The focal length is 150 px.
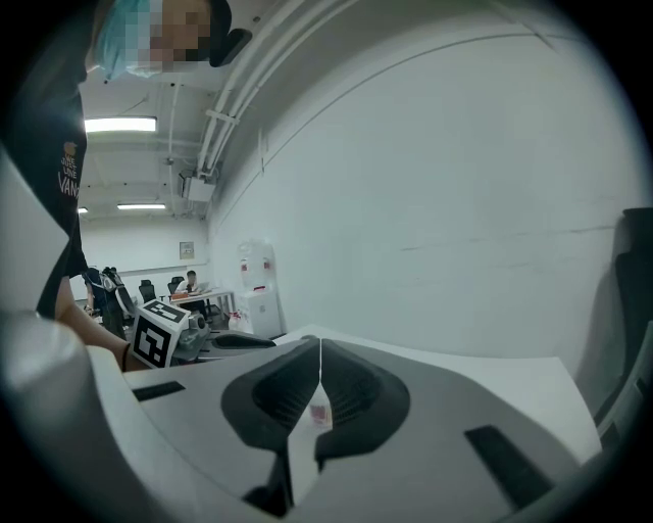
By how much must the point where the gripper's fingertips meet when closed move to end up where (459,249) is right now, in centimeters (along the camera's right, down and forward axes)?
(52.0, -9.9, 37.6)

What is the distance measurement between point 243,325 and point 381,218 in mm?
1439

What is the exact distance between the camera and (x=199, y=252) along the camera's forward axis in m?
3.936

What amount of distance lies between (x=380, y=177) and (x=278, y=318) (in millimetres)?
1318

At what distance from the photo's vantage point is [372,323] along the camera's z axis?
29.68 inches

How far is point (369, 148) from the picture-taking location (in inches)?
27.01

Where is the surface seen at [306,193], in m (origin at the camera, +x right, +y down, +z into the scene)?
(-0.135, -0.476, 1.019)

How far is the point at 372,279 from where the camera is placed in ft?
2.445

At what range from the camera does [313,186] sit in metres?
0.967

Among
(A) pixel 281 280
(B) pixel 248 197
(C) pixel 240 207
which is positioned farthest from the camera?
(C) pixel 240 207

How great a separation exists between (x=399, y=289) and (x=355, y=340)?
1.025ft

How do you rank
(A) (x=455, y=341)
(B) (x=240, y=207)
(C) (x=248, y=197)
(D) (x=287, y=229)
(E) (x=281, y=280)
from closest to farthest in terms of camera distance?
(A) (x=455, y=341) → (D) (x=287, y=229) → (E) (x=281, y=280) → (C) (x=248, y=197) → (B) (x=240, y=207)

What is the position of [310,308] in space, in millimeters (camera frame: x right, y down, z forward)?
(-108, 335, 1065)

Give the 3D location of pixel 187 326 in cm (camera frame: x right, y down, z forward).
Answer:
(-20.1, 9.4, 16.9)

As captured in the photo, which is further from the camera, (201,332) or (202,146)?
(202,146)

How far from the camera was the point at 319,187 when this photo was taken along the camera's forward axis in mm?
933

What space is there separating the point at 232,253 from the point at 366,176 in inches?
90.19

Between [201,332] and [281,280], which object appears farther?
[281,280]

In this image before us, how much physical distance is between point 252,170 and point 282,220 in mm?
1022

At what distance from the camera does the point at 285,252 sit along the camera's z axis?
1.224m

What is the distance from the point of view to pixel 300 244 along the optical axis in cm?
109.1

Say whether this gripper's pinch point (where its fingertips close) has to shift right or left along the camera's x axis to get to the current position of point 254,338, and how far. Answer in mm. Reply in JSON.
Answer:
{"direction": "left", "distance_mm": 108}

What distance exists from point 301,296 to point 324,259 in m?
0.367

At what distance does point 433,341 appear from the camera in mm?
554

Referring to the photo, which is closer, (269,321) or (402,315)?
(402,315)

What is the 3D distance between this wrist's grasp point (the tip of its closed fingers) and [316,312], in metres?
0.968

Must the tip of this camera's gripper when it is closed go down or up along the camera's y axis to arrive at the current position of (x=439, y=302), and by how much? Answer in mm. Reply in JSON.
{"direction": "down", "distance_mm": 117}
